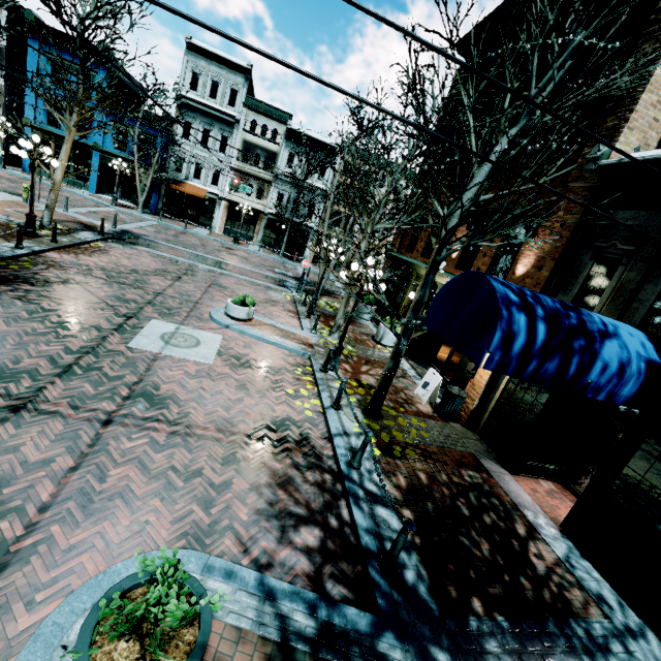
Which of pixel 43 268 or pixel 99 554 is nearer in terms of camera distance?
pixel 99 554

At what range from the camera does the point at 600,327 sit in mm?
5359

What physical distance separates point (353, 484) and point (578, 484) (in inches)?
246

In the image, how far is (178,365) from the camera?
8.09m

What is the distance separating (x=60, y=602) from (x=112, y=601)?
933 mm

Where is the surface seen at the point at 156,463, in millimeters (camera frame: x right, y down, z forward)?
(-2752, 2099, 5227)

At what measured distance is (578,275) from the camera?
8078 millimetres

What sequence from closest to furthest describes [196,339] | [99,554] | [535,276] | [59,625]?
[59,625] → [99,554] → [535,276] → [196,339]

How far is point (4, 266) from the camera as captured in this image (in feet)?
32.8

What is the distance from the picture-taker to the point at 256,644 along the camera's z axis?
3414 millimetres

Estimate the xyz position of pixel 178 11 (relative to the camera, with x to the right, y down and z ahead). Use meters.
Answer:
(-0.87, -1.82, 1.89)

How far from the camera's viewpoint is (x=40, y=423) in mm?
5199

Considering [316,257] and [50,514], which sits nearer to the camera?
[50,514]

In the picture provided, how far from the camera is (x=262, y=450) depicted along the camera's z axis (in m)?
6.28

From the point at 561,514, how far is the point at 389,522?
4.64 m

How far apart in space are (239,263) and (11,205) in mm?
11538

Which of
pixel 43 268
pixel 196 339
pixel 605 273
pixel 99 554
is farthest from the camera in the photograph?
pixel 43 268

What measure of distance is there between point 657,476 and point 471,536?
3.31 m

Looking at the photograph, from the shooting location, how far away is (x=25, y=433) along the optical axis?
4.95 metres

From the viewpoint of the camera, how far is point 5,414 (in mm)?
5141

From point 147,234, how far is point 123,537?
21386 mm

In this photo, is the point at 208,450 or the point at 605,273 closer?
the point at 208,450

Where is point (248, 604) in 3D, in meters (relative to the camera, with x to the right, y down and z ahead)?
(-0.92, 3.07, 3.70)
